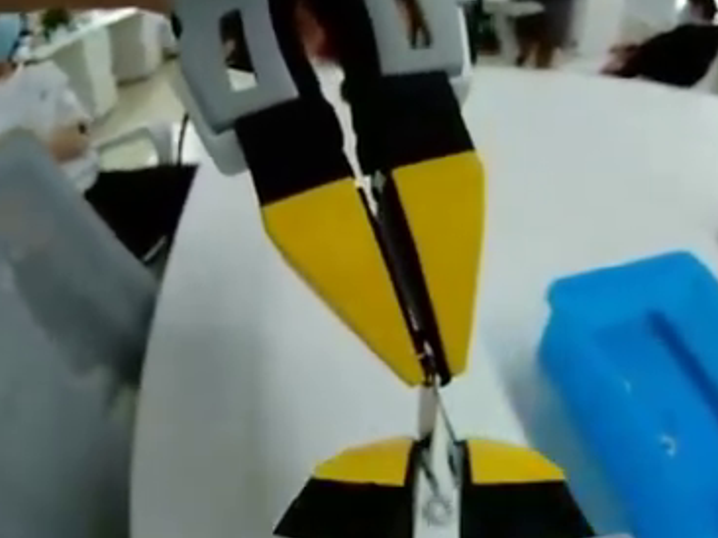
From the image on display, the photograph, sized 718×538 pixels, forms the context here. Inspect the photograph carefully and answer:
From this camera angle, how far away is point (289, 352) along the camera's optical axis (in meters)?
0.239

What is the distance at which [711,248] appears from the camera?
284 mm

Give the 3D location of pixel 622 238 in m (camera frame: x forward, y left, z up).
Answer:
(0.299, -0.221, 0.023)

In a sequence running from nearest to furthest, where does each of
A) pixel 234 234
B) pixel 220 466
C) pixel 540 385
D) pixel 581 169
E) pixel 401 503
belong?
pixel 401 503 < pixel 220 466 < pixel 540 385 < pixel 234 234 < pixel 581 169

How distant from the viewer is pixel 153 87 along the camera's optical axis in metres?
2.796

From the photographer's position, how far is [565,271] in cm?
27.6

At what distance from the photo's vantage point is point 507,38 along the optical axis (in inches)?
73.82

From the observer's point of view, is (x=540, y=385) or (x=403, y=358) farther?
(x=540, y=385)

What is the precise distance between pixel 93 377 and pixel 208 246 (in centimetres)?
13.6

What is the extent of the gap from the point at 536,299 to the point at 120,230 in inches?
27.65

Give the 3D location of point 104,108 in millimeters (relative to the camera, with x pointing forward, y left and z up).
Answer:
(2426, 1884, 1063)

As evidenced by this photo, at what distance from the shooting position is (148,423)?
0.203 metres

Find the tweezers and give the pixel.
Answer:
(422, 446)

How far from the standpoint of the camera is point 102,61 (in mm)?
2268

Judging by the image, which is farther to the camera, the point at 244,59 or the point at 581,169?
the point at 581,169

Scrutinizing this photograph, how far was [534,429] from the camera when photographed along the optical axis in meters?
0.192

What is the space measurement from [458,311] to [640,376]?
19.6cm

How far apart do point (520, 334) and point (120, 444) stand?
261 mm
